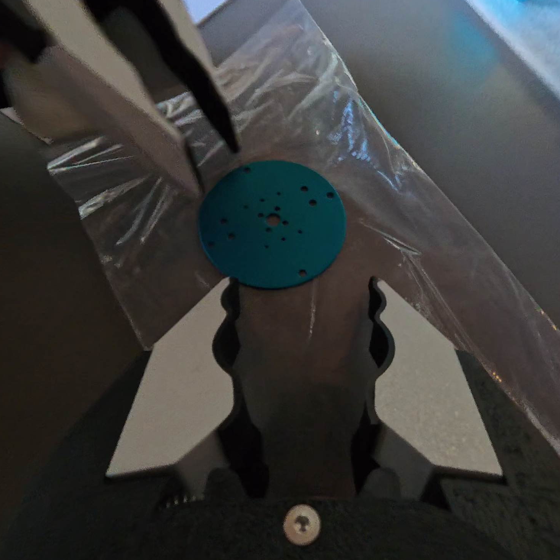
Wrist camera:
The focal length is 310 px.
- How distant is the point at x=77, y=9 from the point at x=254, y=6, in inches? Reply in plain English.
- Best guess: 6.7 inches.
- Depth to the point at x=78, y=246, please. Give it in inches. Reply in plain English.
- It's roughly 6.9 inches from the lens.
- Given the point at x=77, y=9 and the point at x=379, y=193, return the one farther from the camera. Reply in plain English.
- The point at x=379, y=193 sits farther back.
